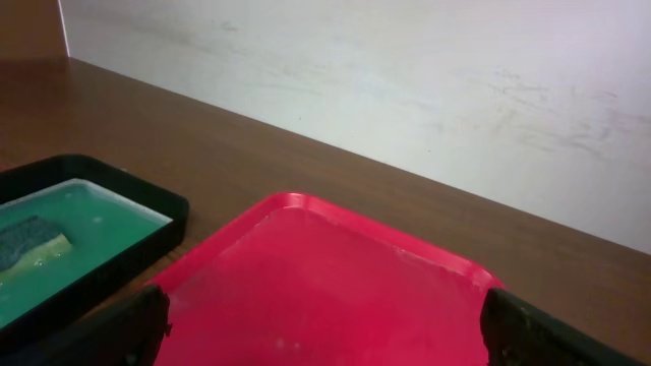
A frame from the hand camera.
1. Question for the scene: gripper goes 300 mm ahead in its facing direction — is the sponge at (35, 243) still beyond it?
Nope
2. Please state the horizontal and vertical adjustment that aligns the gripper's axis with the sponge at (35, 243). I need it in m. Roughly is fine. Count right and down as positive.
(-0.26, 0.10)
